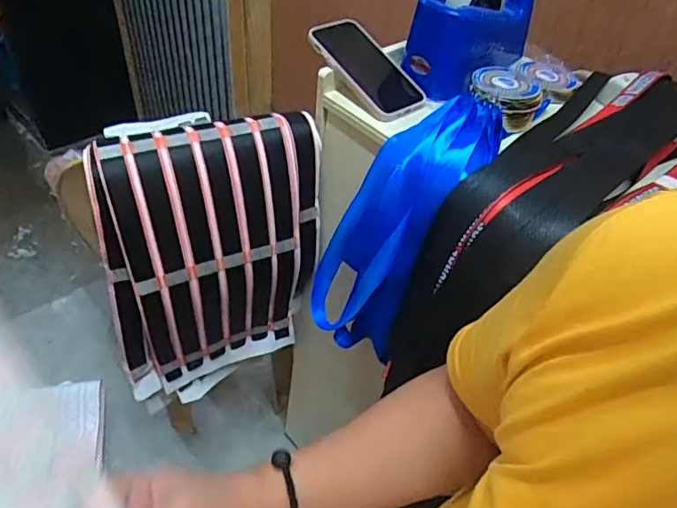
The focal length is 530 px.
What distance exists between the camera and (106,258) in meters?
0.587

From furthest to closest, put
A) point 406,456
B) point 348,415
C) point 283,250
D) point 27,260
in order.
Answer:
point 27,260 → point 348,415 → point 283,250 → point 406,456

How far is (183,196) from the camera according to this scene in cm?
58.8

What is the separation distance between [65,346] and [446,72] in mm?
995

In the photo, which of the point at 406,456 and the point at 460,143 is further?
the point at 460,143

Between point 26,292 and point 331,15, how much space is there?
3.294 feet

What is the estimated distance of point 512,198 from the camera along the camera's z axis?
0.492m

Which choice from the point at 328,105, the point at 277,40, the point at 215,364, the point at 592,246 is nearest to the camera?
the point at 592,246

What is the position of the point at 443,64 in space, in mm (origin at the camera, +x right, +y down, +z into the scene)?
(145, -263, 734)

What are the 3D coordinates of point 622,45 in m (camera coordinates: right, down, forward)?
(0.427, -0.313, 0.797)

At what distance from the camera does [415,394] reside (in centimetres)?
42.5

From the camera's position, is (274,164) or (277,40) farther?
(277,40)

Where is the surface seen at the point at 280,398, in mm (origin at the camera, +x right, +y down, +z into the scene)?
(-124, 309, 1135)

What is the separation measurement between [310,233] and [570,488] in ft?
1.711

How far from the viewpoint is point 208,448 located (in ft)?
3.632

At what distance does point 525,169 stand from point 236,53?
0.908 m

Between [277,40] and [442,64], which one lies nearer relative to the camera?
[442,64]

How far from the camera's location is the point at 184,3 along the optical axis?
3.706ft

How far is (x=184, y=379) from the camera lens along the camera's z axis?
76.5cm

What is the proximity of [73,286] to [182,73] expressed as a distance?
24.50 inches

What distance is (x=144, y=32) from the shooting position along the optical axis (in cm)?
136.9

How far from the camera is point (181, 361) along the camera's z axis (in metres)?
0.741

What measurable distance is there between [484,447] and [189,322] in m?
0.426
